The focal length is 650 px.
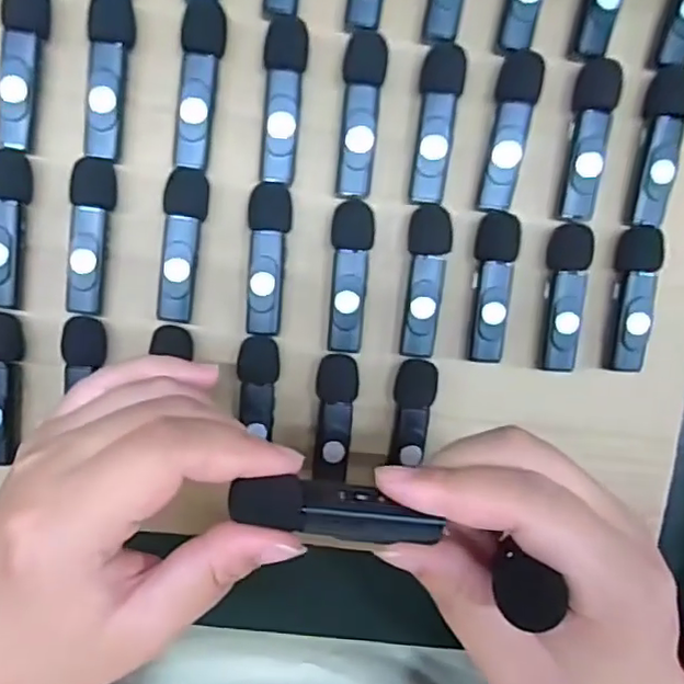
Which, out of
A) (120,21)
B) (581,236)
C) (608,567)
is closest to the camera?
(608,567)

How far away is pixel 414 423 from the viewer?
0.300 m

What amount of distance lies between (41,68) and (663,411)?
326 mm

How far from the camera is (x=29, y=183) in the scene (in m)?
0.276

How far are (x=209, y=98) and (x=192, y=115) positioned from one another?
0.010 metres

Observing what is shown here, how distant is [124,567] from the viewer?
18.0 cm

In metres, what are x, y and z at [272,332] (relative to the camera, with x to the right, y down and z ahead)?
(-0.032, -0.003, 0.290)

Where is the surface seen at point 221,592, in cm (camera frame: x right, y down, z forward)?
(-3.7, 7.6, 18.6)

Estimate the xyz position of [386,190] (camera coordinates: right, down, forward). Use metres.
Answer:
(0.018, -0.067, 0.310)

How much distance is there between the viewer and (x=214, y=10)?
0.923 feet

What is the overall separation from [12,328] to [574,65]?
272 mm

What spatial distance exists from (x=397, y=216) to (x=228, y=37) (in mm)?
106

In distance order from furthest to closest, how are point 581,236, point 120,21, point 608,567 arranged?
point 581,236 → point 120,21 → point 608,567

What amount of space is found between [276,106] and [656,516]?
0.874 ft

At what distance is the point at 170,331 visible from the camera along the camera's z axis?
284mm

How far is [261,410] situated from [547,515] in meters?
0.143

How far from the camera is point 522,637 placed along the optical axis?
195 mm

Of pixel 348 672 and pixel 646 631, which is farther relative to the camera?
pixel 348 672

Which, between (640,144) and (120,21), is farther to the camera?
(640,144)

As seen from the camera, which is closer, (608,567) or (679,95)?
(608,567)

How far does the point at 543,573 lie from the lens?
18.4 cm

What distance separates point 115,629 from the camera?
0.177 m

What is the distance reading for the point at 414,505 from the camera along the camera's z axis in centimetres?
19.2
